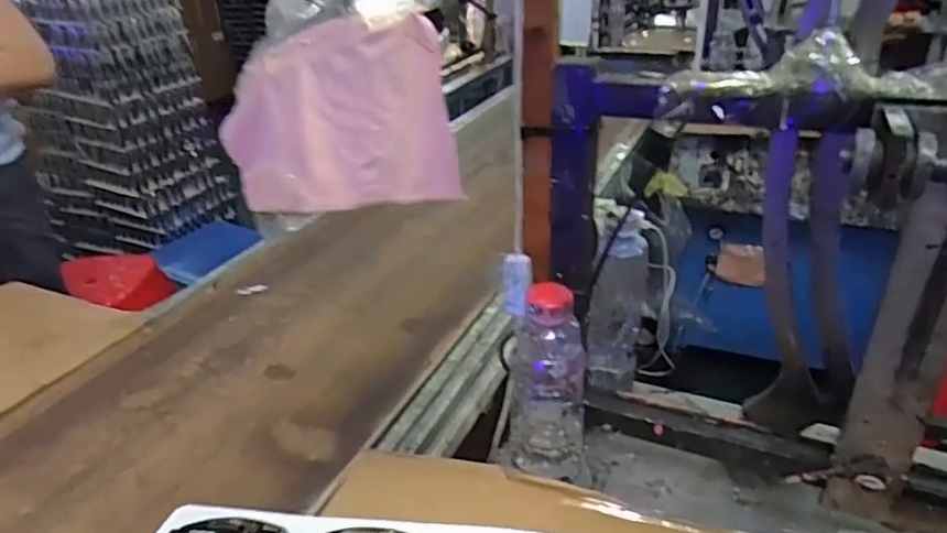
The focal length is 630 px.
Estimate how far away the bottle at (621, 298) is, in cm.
60.4
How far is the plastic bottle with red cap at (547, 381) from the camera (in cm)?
55.5
